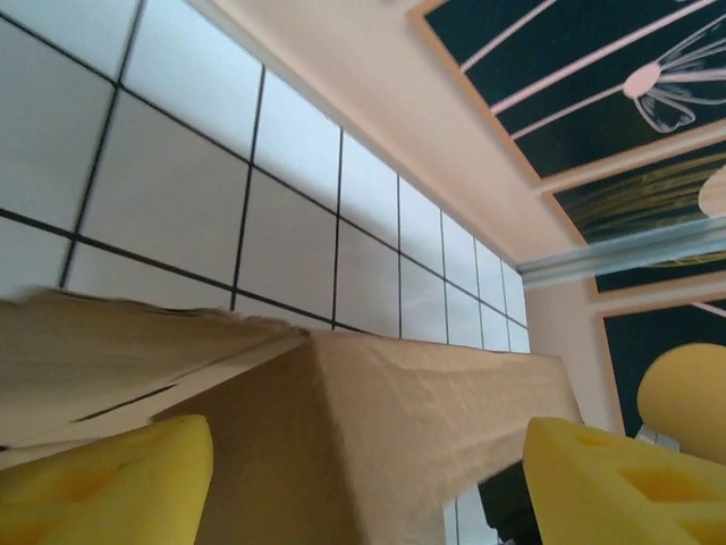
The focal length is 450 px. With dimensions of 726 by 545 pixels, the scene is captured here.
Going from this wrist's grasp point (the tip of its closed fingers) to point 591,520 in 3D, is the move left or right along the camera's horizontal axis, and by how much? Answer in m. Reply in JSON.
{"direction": "right", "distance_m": 0.035}

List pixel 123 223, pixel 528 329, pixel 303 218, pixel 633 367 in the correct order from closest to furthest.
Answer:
pixel 123 223 < pixel 303 218 < pixel 633 367 < pixel 528 329

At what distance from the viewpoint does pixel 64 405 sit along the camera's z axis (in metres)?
0.193

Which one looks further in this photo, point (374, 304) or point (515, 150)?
point (515, 150)

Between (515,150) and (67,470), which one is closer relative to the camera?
(67,470)

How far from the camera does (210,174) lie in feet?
1.000

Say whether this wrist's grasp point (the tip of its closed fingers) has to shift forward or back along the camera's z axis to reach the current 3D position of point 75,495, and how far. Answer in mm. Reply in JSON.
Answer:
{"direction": "back", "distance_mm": 23}

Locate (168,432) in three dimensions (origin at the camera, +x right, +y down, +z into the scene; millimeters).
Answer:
(-35, 29, 82)

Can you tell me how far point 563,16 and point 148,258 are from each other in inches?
14.82

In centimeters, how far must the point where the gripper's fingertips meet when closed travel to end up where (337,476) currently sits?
1.6

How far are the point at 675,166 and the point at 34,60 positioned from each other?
0.661 metres

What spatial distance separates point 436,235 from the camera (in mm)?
562

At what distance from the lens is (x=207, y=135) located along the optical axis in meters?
0.309

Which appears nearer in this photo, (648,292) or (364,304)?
(364,304)

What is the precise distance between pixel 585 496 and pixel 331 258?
0.327 m

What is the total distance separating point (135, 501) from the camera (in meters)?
0.065

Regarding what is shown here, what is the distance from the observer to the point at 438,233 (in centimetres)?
56.6

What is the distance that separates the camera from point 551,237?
752mm

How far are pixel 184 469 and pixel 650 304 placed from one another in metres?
0.825

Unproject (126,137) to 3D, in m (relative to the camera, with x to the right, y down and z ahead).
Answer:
(-0.138, -0.080, 0.261)

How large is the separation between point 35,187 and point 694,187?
737 mm

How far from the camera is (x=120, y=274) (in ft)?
0.796

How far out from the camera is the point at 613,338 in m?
0.748

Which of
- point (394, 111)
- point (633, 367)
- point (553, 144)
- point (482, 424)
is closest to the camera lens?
point (482, 424)

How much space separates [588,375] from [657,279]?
0.636 ft

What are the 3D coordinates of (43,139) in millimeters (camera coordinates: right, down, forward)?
(-161, -69, 226)

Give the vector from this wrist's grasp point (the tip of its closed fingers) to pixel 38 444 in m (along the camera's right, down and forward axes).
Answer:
(-0.144, 0.040, 0.102)
